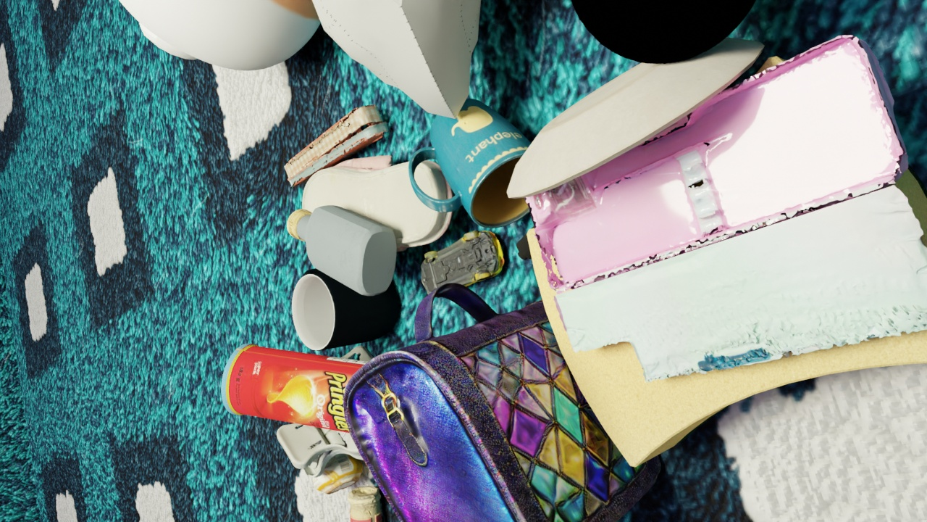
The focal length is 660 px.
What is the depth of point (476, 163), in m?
0.56
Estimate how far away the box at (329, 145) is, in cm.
80.1
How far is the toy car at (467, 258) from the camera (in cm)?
67.1
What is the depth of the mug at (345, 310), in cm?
76.6
